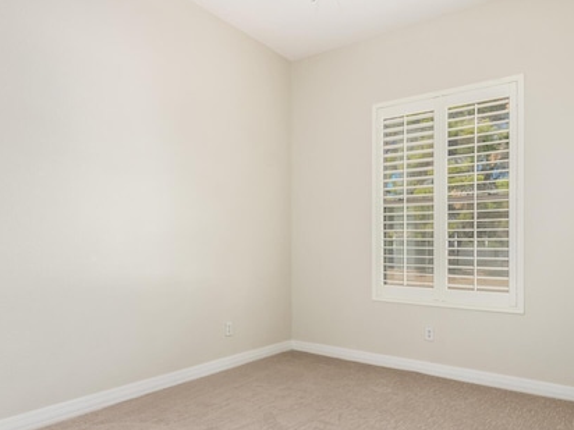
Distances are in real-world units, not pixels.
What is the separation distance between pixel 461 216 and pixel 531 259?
56 centimetres

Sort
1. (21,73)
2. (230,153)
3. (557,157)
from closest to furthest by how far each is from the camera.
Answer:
(21,73)
(557,157)
(230,153)

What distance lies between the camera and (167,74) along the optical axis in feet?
11.7

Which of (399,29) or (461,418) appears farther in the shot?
(399,29)

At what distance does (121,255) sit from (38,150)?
83cm

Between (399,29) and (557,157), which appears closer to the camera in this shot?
(557,157)

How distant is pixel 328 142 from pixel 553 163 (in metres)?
1.85

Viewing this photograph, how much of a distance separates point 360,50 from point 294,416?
3110mm

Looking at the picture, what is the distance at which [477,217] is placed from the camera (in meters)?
3.68

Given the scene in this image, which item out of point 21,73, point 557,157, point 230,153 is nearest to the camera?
point 21,73

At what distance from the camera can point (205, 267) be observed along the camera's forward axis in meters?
3.82

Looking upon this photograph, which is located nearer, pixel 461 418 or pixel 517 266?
pixel 461 418

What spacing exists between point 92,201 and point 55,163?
32cm

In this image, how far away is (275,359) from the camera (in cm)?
429

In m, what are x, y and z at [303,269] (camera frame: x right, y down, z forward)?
(0.15, 0.52, 4.68)

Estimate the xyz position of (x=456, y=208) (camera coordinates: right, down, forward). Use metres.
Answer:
(1.28, -0.05, 3.78)

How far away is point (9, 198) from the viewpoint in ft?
8.55

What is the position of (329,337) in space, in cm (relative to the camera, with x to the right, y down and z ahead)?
(39, 113, 446)

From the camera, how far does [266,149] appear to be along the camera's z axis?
452 cm

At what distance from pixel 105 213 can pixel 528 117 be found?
2.97 meters

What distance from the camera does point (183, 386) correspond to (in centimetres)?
347

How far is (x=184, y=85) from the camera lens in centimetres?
369

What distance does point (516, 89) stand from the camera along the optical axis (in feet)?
11.8
